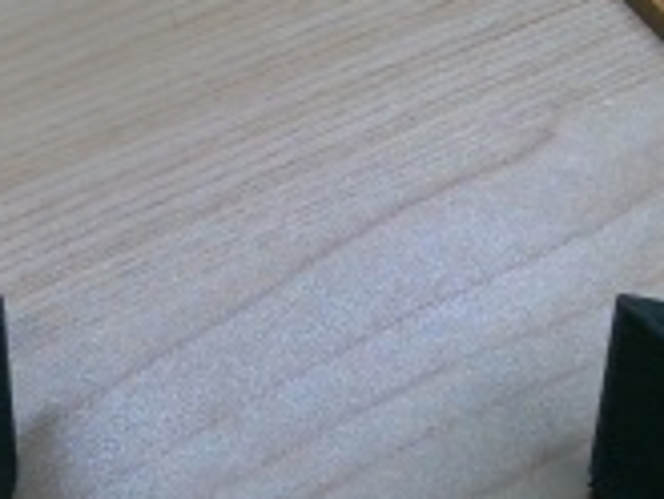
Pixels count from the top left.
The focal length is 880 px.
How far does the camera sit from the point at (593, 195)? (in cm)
About 13.2 cm.
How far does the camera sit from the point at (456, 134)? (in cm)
About 13.6 cm.
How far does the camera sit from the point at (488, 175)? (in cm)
About 13.3 cm.
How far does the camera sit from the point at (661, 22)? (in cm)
About 15.0 cm.
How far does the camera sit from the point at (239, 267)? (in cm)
About 11.9 cm.
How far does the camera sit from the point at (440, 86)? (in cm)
About 14.1 cm.
